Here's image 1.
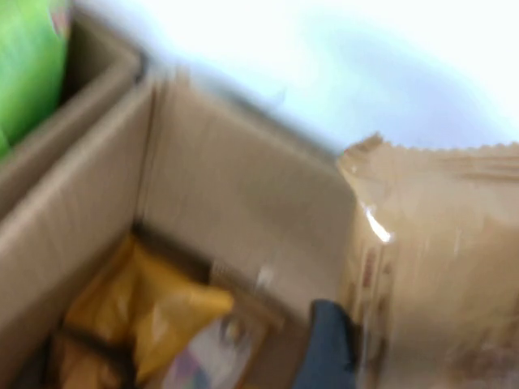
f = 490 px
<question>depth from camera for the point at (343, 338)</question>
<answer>95 mm</answer>
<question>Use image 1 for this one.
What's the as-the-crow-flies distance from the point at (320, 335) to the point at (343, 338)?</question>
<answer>5 mm</answer>
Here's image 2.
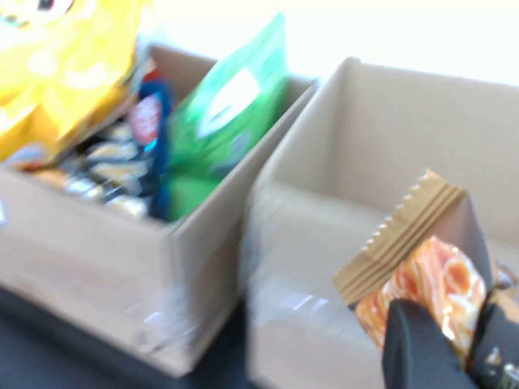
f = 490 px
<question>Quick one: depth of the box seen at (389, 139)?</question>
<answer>402 mm</answer>
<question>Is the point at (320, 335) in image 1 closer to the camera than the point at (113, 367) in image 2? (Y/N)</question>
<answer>Y</answer>
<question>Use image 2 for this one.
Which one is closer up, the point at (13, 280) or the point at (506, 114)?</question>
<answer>the point at (506, 114)</answer>
